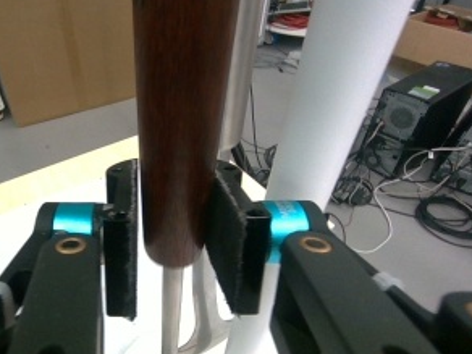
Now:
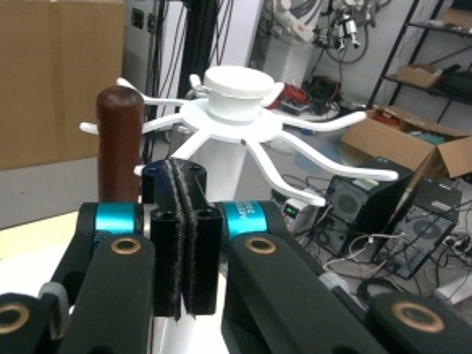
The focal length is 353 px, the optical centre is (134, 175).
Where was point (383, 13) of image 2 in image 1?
out of view
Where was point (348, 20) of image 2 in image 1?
out of view
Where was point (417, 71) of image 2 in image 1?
out of view
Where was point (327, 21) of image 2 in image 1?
out of view
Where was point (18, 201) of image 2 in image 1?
[44, 155]
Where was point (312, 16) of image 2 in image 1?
out of view
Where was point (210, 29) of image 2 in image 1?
out of view
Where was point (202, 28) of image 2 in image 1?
out of view
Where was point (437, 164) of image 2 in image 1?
out of view
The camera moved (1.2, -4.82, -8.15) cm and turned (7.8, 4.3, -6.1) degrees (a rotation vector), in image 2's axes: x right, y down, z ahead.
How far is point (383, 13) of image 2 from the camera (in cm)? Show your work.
In image 1: out of view, so can't triangulate
Depth ≈ 265.8 cm
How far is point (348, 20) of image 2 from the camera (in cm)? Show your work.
In image 1: out of view, so can't triangulate
Depth ≈ 251.4 cm
